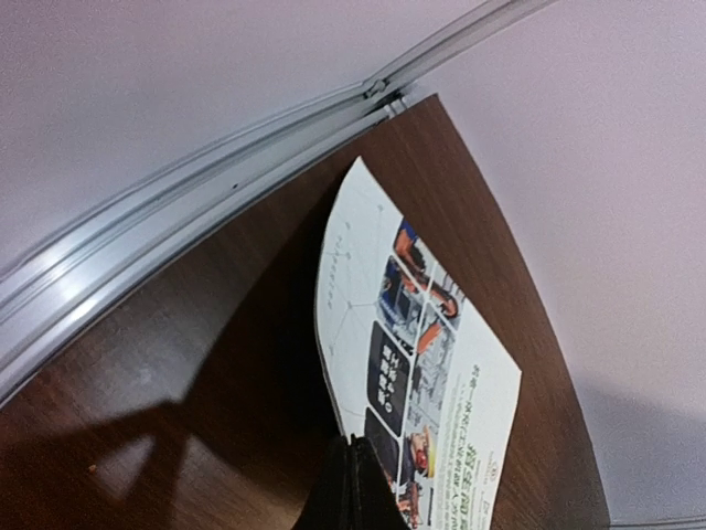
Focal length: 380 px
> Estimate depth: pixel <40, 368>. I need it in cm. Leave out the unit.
10.3
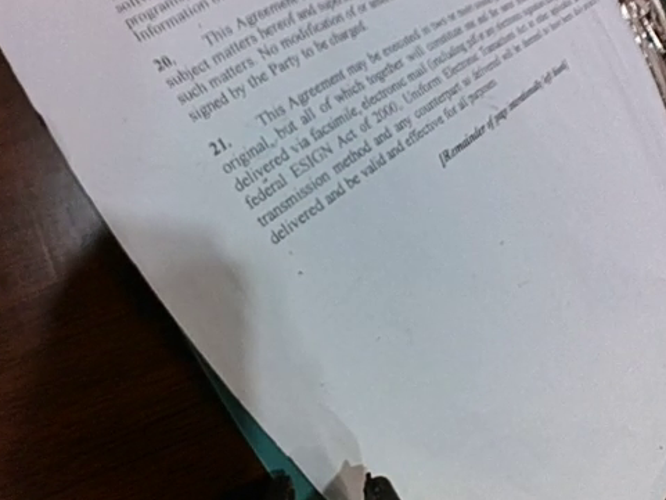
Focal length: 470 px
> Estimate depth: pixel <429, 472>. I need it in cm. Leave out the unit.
10.8
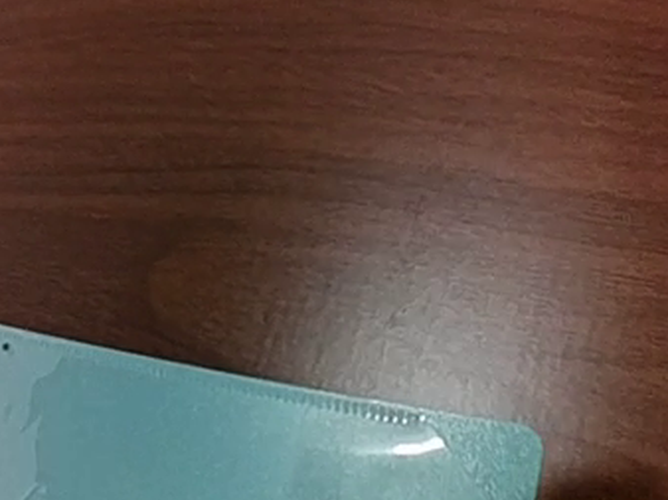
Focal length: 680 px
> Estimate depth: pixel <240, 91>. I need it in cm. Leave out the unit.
18.2
